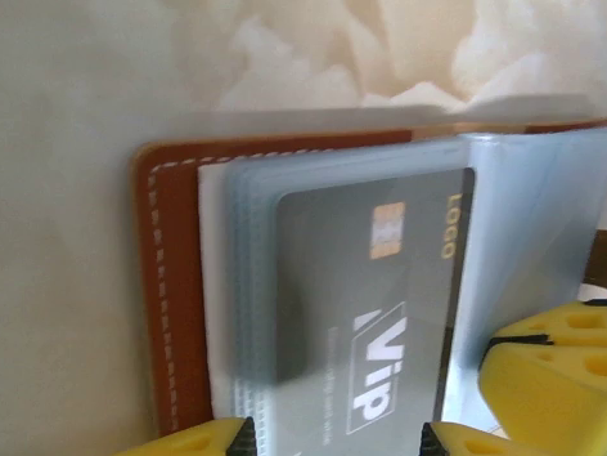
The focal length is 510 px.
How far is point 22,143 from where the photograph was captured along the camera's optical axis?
0.070 m

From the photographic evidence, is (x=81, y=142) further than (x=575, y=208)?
No

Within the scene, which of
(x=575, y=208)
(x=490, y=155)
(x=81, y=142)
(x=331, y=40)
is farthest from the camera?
(x=575, y=208)

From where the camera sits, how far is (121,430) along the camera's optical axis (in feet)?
0.295

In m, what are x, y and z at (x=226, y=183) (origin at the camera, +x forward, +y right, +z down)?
(0.082, -0.012, -0.007)

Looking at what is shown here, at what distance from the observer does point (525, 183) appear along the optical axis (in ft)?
0.429

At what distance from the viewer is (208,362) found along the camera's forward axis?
90 millimetres

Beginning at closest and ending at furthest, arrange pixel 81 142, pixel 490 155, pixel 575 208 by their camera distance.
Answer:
pixel 81 142
pixel 490 155
pixel 575 208

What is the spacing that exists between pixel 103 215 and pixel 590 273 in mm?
165

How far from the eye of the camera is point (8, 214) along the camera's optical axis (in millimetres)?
71

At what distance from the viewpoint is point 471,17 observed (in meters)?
0.115

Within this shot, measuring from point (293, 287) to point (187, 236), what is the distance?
21mm

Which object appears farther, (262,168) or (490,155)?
(490,155)

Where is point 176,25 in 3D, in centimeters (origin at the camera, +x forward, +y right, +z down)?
(7.8, -1.9, -3.0)

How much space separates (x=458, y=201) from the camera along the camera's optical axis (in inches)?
4.47

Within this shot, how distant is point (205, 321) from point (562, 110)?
0.125m

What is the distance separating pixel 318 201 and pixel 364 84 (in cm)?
2.8

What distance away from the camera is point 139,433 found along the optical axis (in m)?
0.092

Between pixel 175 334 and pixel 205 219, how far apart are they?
2.0cm

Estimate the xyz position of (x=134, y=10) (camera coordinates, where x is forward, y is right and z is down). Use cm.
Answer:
(7.4, -2.3, -3.0)

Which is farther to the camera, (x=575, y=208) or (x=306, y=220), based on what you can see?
(x=575, y=208)

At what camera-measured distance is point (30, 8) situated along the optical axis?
2.62 inches

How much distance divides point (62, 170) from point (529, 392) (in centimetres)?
11.2
